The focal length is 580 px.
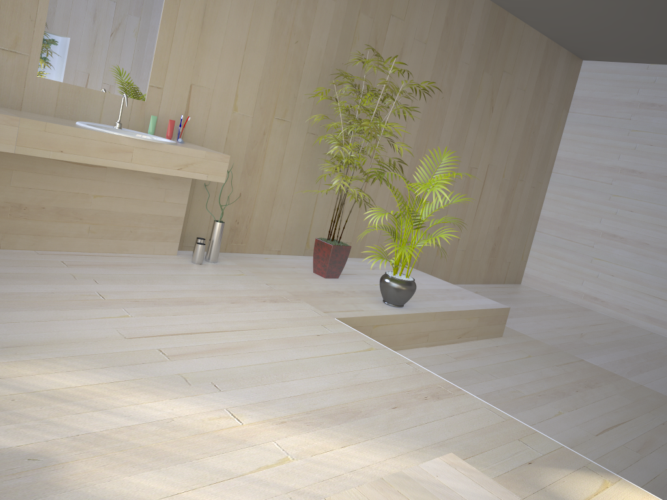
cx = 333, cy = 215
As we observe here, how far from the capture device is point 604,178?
7.11 m

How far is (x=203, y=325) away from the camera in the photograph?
278 cm

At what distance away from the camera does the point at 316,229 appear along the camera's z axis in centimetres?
500

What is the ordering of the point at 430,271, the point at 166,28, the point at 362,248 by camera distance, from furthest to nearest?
the point at 430,271, the point at 362,248, the point at 166,28

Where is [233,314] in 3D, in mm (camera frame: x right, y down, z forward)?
(-530, 523, 3054)

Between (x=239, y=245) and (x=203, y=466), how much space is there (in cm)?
288

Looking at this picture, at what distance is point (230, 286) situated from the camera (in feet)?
11.6

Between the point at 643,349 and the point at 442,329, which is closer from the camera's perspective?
the point at 442,329

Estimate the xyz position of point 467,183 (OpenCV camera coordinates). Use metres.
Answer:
(1.47, -0.35, 6.35)

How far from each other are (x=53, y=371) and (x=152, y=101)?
216 cm

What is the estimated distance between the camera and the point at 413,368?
9.43 ft

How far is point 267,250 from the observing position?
4690 mm

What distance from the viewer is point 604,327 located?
6239mm

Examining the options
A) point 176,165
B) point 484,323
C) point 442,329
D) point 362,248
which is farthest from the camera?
point 362,248

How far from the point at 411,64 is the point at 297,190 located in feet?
5.39

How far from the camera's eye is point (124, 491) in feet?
4.89

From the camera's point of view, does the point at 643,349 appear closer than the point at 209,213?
No

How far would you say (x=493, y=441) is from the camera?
7.44 feet

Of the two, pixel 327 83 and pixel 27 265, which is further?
pixel 327 83

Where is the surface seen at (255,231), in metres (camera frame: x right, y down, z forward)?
(-0.62, 0.13, 4.56)

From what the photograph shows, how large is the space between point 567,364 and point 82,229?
365 cm

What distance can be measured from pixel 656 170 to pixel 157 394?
21.3 feet

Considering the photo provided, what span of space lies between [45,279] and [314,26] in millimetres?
2698
